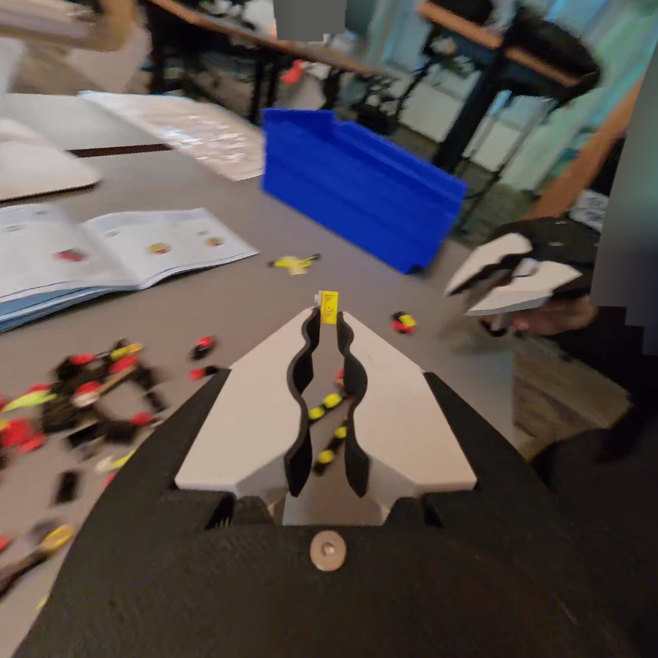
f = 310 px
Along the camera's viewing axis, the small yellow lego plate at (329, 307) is 15 centimetres out.
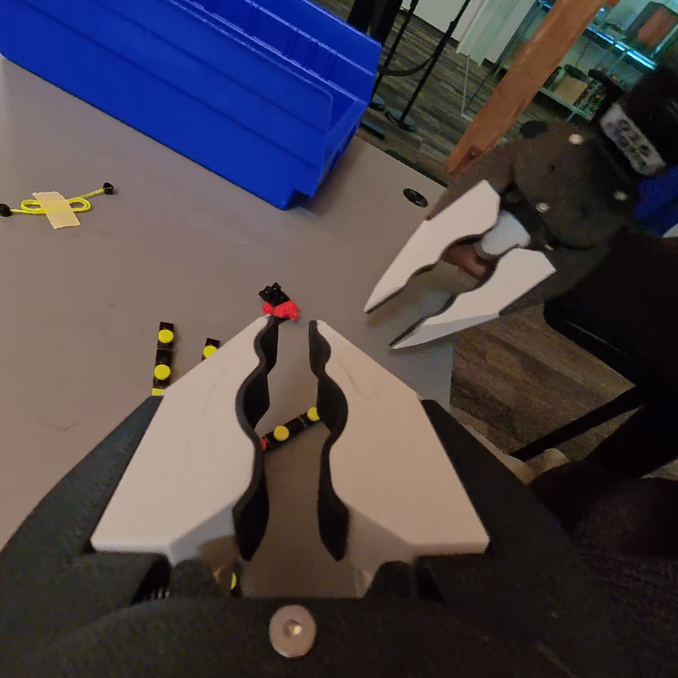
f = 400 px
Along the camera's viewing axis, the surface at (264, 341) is 12 centimetres out.
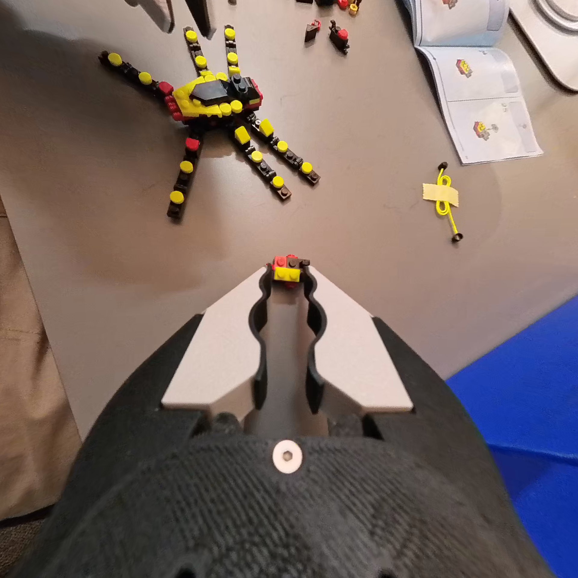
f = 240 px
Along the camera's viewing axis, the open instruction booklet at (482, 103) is 24 centimetres out.
